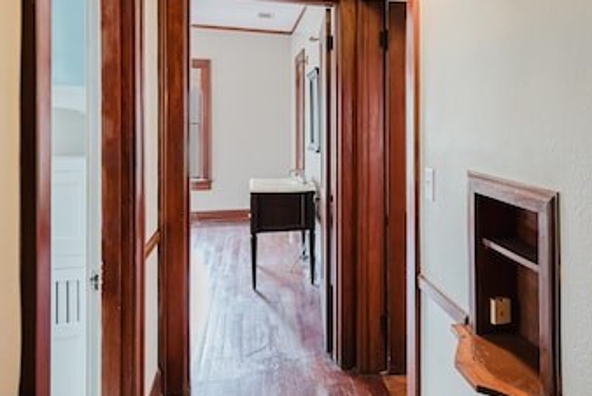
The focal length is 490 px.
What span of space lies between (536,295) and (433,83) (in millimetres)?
776

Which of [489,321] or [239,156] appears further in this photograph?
[239,156]

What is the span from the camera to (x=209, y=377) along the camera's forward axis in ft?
9.87

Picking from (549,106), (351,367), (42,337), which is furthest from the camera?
(351,367)

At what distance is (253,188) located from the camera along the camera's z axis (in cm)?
442

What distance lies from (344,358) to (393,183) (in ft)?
3.48

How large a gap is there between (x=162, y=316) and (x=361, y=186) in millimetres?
1210

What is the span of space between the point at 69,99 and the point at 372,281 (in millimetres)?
1710

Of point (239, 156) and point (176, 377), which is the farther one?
point (239, 156)

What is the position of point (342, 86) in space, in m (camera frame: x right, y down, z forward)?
(0.27, -0.63, 2.69)

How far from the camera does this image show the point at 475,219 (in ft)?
4.22

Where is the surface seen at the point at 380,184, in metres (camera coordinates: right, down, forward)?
(0.49, -0.08, 2.69)

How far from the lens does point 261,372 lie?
3.03 meters

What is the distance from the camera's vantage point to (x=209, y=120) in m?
7.55

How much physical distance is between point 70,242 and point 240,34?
587 centimetres

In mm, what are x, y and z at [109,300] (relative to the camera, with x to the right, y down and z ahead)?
(-681, 380, 2076)

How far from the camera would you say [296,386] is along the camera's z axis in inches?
111

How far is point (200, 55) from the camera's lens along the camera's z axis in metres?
7.40

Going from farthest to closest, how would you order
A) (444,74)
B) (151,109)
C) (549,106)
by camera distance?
1. (151,109)
2. (444,74)
3. (549,106)

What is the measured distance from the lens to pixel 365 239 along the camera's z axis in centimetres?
272

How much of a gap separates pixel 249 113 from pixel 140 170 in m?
5.59

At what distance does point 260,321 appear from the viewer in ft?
12.4
